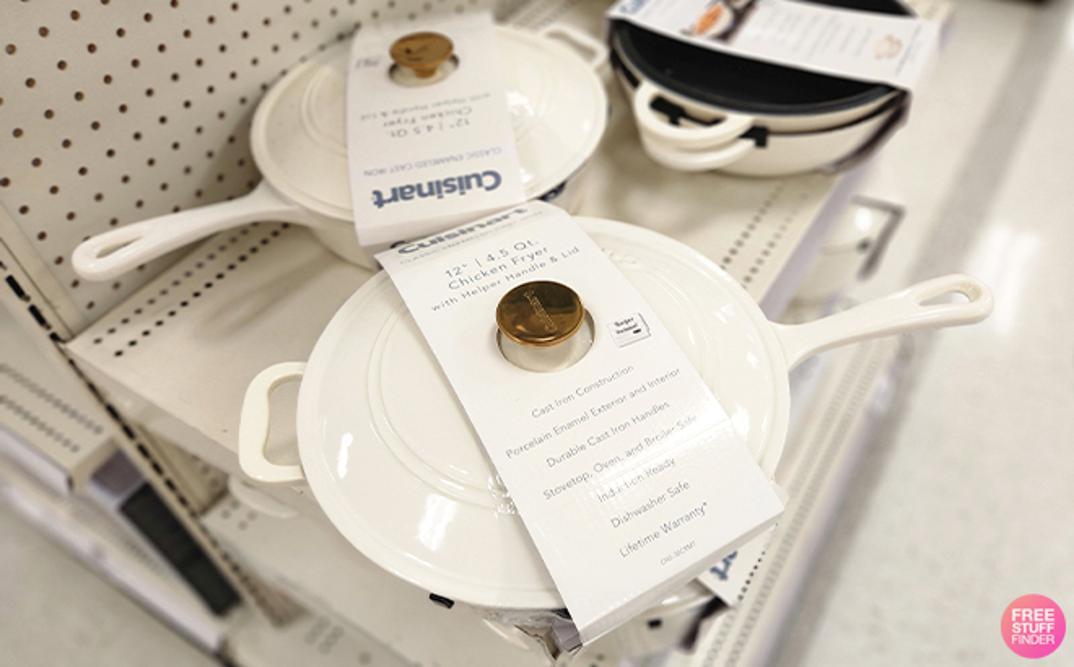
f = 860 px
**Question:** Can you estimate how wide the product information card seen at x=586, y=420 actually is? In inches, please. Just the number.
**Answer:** 5.6

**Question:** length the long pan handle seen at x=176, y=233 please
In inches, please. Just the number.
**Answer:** 7.0

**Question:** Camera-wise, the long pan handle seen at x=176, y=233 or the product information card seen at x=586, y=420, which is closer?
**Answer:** product information card

